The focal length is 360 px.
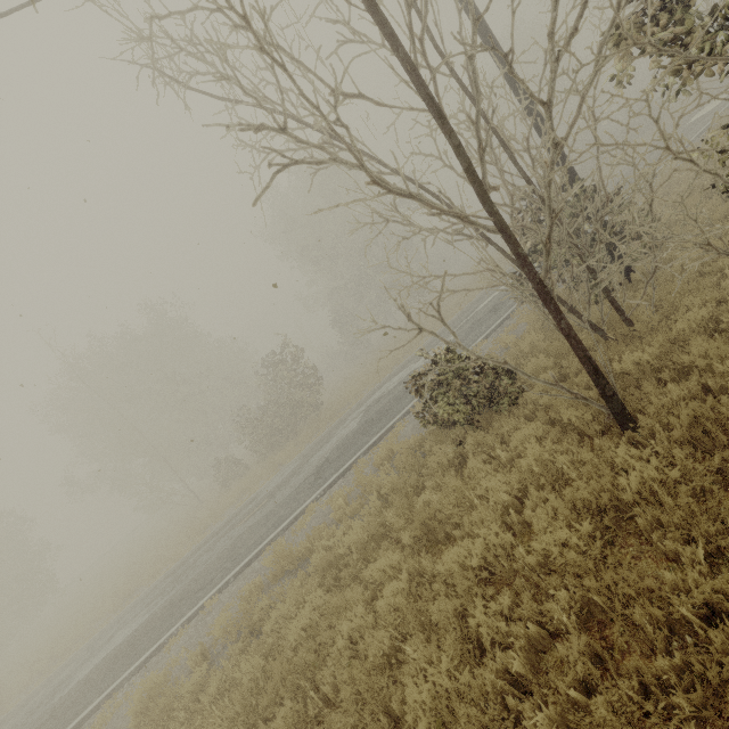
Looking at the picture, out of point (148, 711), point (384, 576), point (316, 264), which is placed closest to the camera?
point (384, 576)

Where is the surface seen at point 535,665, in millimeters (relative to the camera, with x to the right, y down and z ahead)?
(1683, 2958, 3578)

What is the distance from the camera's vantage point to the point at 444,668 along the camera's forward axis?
3.57 metres

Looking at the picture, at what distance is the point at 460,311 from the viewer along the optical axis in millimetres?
21594

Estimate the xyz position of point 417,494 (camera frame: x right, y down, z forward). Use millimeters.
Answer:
(1143, 2815, 7867)

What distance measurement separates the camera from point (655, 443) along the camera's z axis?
188 inches

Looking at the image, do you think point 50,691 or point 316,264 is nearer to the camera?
point 50,691

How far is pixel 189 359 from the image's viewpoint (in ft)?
107

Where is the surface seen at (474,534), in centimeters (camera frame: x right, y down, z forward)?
(154, 239, 511)

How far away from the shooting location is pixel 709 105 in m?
23.6

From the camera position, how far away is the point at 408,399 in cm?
1320

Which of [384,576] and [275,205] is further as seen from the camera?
[275,205]

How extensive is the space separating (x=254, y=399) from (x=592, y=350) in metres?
29.9

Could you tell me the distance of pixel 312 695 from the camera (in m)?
4.64

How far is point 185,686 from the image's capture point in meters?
6.55

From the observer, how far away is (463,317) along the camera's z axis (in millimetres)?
19016

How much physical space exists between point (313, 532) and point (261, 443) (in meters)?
16.0

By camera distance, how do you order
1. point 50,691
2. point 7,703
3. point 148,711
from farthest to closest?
point 7,703
point 50,691
point 148,711

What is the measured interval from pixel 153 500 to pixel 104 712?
3224 centimetres

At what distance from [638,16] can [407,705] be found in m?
8.07

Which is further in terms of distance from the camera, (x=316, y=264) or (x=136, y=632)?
(x=316, y=264)
